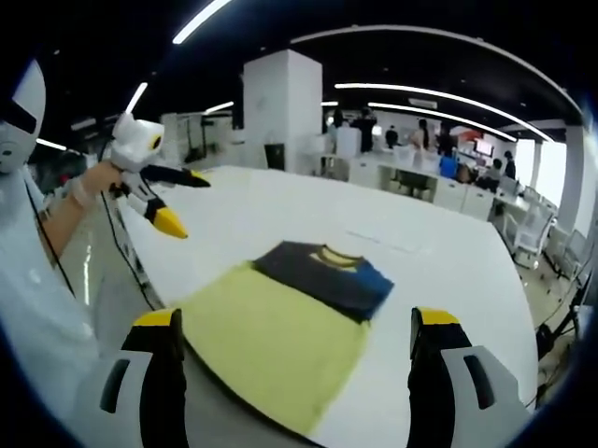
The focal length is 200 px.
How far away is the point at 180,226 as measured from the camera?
0.216m

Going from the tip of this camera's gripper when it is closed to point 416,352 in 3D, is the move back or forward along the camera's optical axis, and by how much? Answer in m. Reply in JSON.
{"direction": "back", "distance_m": 0.060}

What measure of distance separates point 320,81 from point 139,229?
377.4 cm

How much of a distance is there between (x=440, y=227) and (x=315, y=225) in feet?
1.829

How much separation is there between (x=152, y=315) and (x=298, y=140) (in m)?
3.257

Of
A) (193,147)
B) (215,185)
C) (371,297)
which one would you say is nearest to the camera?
(371,297)

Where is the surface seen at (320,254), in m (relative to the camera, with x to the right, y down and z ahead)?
(0.069, 0.084, 0.551)

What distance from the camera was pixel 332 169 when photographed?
157.84 inches

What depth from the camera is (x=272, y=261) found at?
51.6cm

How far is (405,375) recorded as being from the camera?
0.718ft

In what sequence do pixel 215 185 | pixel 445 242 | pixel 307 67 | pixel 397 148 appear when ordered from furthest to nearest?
1. pixel 307 67
2. pixel 397 148
3. pixel 215 185
4. pixel 445 242

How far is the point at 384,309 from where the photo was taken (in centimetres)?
36.3

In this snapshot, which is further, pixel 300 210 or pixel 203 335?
pixel 300 210

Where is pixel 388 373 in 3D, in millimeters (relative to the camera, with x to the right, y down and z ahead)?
(153, 246, 230)

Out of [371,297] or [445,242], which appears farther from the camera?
[445,242]

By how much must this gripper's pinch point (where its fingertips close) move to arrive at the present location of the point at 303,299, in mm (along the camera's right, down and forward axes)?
(5, 104, 274)

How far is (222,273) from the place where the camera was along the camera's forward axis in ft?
1.550

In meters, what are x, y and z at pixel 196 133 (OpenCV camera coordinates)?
(-3.087, -2.872, 5.188)

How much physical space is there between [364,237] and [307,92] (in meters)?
3.199

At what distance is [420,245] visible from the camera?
58.0 cm

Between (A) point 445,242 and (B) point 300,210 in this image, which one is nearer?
(A) point 445,242

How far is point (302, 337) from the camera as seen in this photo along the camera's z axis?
316mm

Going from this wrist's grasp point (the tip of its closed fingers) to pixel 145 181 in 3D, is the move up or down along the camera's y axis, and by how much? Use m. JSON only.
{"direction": "up", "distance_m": 0.116}

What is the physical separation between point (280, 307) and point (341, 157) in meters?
2.501

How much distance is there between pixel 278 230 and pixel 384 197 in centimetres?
66.5

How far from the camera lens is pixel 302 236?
64.3cm

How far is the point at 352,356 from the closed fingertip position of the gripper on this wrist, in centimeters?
23.9
